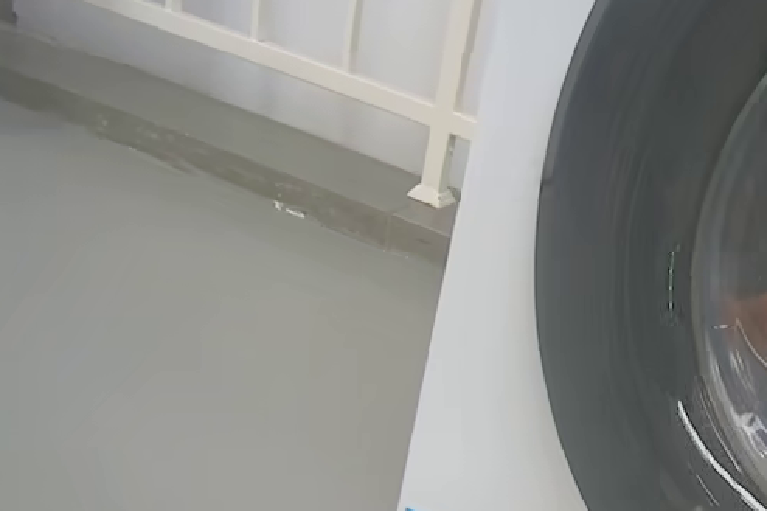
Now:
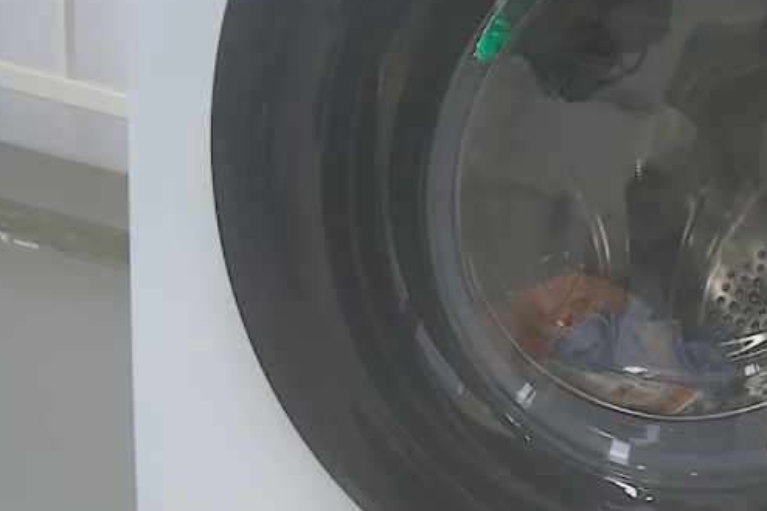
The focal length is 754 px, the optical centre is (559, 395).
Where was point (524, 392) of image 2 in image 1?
[747, 387]
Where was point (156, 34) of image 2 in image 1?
[507, 58]
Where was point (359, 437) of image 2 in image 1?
[610, 405]
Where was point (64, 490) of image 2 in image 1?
[315, 422]
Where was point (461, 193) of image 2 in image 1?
[730, 208]
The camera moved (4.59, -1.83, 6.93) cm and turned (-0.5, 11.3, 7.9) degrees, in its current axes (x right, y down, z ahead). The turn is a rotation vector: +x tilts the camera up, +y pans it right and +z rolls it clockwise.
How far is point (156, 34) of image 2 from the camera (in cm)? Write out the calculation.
Match in image 1: (507, 58)
Lens distortion: too large to triangulate
Depth by eye: about 33.6 cm
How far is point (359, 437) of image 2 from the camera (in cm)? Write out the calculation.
Match in image 1: (610, 405)
Lens distortion: small
Without the rotation = (610, 405) rotated by (0.5, -11.3, -7.9) degrees = (462, 402)
Disparity in x = 462 - 359 = 103 px
Pixels from centre = 462 - 559 = -97 px
Depth = (focal length * move right - pixels from centre * move ahead) / disparity = (754 * 4.59 - (-97) * 6.93) / 103 = (3460.86 - (-672.21)) / 103 = 4133.07 / 103 = 40.1 cm
